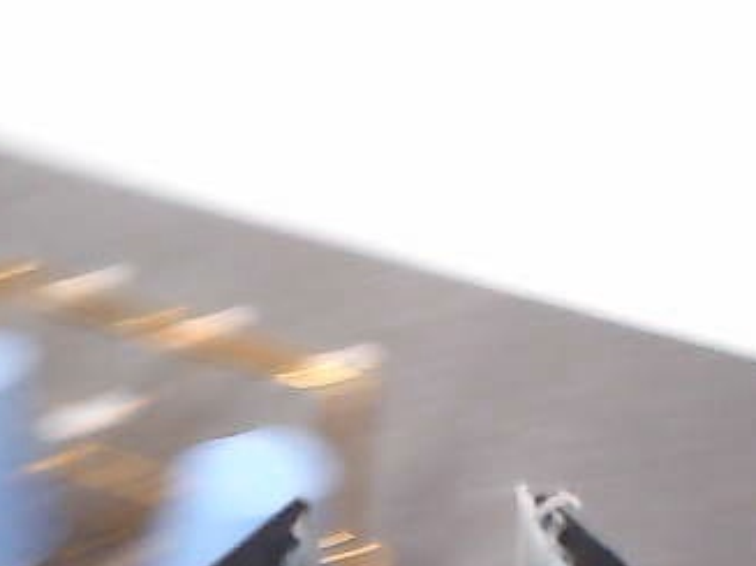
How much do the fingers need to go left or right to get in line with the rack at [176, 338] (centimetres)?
left: 12.7
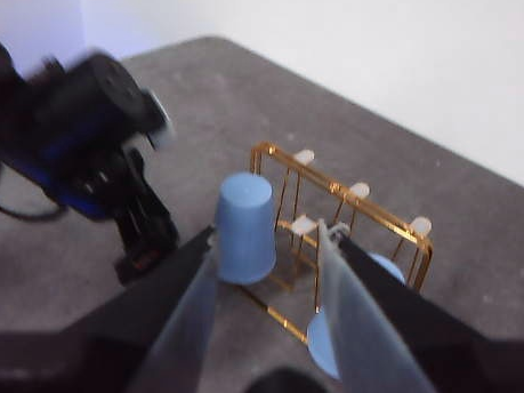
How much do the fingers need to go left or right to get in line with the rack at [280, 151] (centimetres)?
right: 0.3
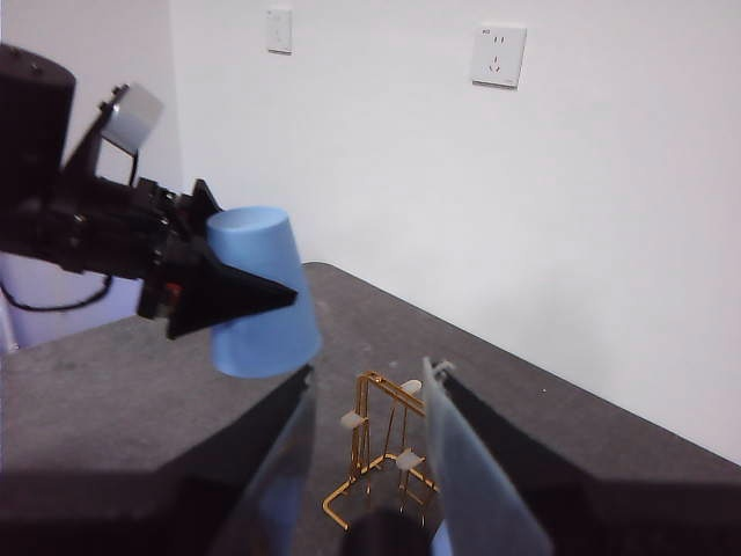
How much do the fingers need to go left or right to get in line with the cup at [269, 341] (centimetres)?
left: 7.6
